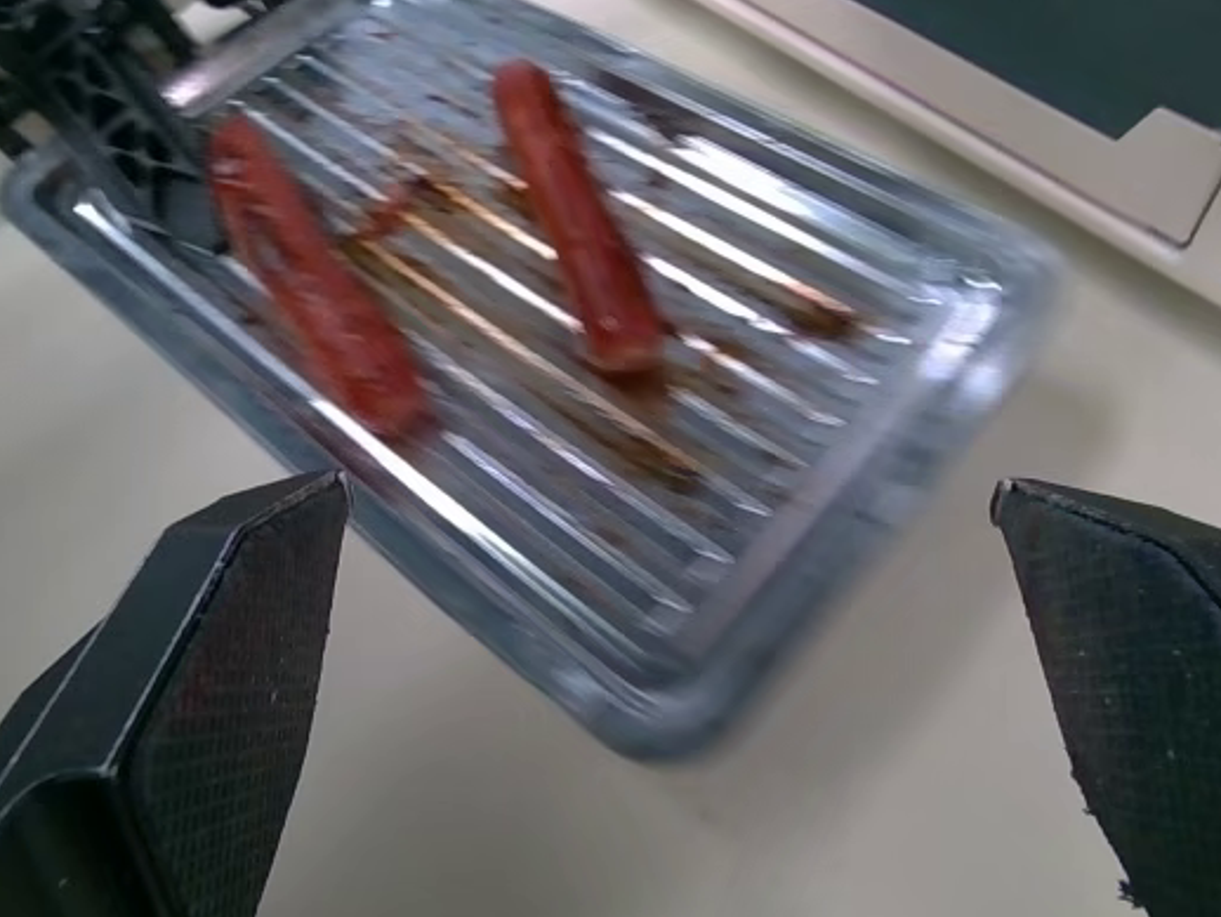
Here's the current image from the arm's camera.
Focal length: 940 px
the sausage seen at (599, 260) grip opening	1.9 centimetres.
